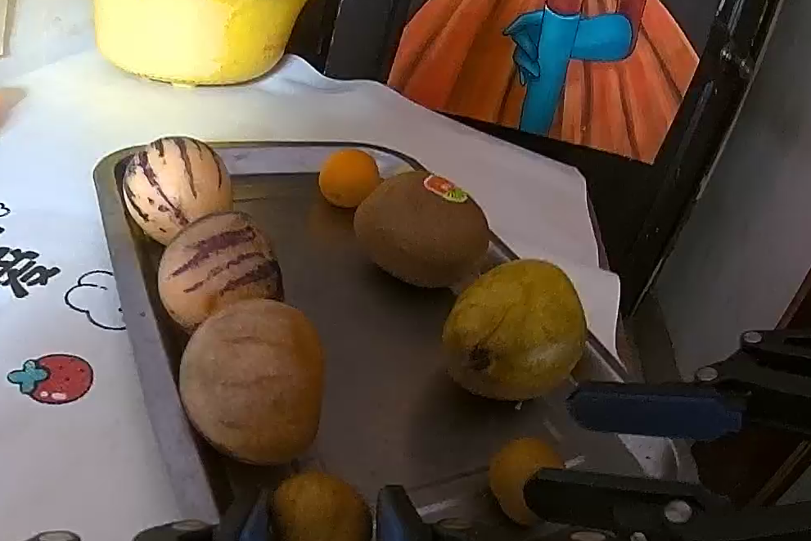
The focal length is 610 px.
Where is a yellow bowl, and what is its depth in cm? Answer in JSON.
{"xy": [205, 30], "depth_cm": 40.8}
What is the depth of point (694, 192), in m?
1.14
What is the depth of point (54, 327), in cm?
22.2
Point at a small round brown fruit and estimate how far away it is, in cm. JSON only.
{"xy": [319, 514], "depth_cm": 15.1}
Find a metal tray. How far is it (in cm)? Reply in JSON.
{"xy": [397, 421], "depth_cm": 22.4}
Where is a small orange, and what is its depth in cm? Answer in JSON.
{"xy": [351, 174], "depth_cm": 32.8}
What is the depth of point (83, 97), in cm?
41.0
